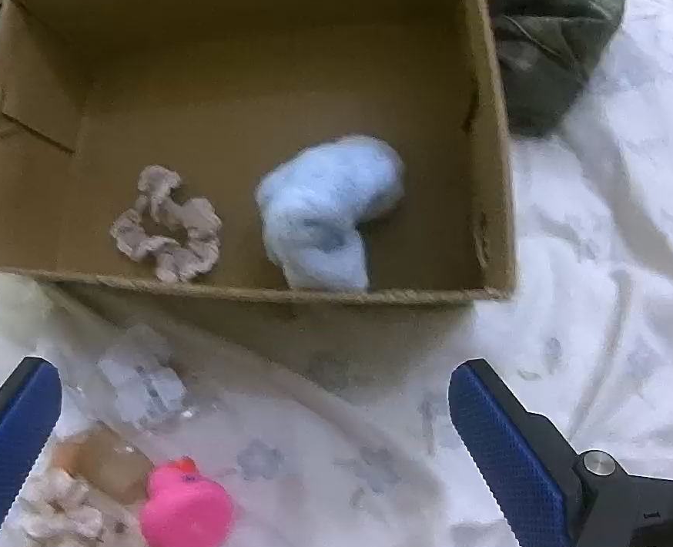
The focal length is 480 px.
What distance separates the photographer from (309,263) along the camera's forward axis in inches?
7.32

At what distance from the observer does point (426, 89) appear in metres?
0.27

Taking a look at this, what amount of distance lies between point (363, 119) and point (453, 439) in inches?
7.25

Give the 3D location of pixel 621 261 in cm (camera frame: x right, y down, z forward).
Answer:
(16.8, -0.3, 24.2)

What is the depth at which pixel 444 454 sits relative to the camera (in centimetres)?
21.7

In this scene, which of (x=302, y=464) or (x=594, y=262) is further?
(x=594, y=262)

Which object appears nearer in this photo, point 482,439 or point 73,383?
point 482,439

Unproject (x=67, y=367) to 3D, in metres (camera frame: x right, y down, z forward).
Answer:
(-0.162, 0.062, 0.253)

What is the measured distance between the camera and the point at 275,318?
9.98 inches

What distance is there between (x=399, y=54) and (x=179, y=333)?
21.4 centimetres

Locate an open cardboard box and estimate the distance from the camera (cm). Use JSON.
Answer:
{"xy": [492, 126], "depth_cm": 17.3}

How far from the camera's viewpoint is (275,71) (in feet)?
0.94

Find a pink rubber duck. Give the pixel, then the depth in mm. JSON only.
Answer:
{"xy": [183, 516], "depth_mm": 187}

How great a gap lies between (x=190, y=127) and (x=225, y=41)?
0.07 meters

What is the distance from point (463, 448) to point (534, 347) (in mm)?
62

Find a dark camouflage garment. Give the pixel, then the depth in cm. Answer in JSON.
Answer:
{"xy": [546, 11], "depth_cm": 24.9}

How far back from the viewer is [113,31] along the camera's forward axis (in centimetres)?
27.4

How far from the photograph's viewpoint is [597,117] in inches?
10.68

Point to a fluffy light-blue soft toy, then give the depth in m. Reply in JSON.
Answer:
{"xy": [329, 212], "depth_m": 0.180}

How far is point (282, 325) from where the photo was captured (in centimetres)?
25.1

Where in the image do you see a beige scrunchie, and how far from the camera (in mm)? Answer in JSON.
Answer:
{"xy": [169, 226], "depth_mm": 279}

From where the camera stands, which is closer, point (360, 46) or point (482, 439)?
point (482, 439)
